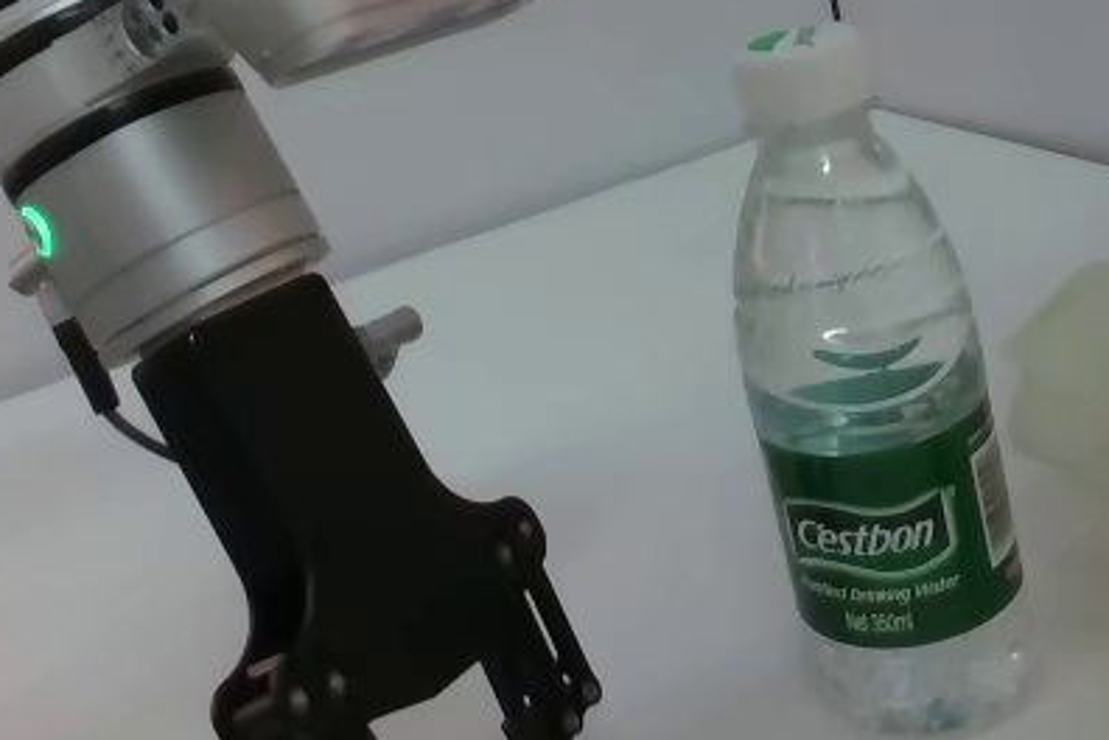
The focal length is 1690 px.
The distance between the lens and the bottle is 40.8 centimetres.
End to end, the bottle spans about 17.8 centimetres.
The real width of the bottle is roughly 5.9 centimetres.
